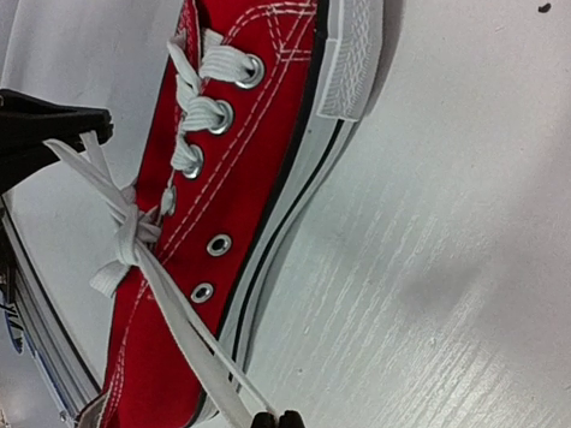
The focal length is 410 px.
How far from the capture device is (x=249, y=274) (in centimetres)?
14.9

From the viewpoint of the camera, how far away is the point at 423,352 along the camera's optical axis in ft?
0.431

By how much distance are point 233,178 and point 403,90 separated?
6.4 cm

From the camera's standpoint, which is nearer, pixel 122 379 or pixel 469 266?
pixel 469 266

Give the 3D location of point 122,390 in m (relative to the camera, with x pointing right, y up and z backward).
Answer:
(-0.064, -0.069, -0.144)

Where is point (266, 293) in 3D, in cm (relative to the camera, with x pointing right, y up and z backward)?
(-0.8, -3.4, -17.6)

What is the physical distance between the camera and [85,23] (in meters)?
0.291

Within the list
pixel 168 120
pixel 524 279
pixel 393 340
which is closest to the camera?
pixel 524 279

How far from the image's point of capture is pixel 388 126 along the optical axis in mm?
136

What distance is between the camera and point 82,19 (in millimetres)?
296

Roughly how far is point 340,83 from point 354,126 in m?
0.027

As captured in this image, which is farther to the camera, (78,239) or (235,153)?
(78,239)

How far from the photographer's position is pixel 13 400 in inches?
22.03

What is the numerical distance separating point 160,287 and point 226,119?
0.174ft

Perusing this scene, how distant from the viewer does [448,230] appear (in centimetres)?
12.5

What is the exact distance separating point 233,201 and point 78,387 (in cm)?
29.4

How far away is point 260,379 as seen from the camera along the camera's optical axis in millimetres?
182

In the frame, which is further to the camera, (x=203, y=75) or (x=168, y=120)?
(x=168, y=120)

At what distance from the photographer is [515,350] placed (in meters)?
0.111

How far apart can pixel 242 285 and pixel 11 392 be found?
2.196 ft

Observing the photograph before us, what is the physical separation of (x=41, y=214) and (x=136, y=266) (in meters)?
0.313

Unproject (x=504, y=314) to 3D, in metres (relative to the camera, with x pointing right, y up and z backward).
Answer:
(0.068, -0.031, -0.113)

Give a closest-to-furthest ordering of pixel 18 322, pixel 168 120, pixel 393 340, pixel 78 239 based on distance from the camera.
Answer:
pixel 393 340 → pixel 168 120 → pixel 78 239 → pixel 18 322
